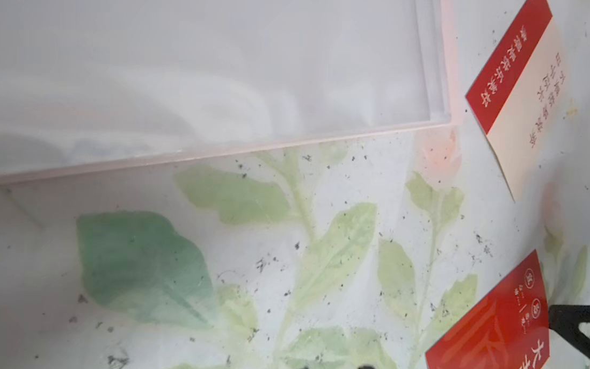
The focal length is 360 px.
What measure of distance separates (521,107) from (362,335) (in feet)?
0.66

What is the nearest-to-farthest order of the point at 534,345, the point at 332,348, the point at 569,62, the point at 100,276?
the point at 100,276 < the point at 332,348 < the point at 534,345 < the point at 569,62

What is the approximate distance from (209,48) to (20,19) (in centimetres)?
4.8

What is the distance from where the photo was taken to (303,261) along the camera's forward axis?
6.21 inches

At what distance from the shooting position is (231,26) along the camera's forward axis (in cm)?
13.0

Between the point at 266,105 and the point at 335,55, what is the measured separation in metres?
0.04

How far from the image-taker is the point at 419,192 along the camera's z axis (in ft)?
0.64

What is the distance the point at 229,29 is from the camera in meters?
0.13

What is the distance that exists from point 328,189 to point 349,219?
0.02 m

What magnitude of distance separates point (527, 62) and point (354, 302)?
0.734 feet

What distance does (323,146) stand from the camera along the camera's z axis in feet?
0.53

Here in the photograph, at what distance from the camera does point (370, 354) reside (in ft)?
0.58

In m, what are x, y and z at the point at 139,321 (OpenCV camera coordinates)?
(-0.050, 0.042, 0.126)

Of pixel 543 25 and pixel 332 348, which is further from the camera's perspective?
pixel 543 25

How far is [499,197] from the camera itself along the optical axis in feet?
0.78

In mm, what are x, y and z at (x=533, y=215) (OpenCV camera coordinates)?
(190, 23, 265)

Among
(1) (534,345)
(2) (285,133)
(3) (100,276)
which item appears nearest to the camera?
(3) (100,276)

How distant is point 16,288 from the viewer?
11.1 cm

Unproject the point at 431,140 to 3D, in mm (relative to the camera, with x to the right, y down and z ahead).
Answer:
(80, -24, 201)

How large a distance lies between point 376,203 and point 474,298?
108 millimetres

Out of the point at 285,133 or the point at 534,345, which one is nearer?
the point at 285,133

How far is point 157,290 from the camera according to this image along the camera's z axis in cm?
12.9
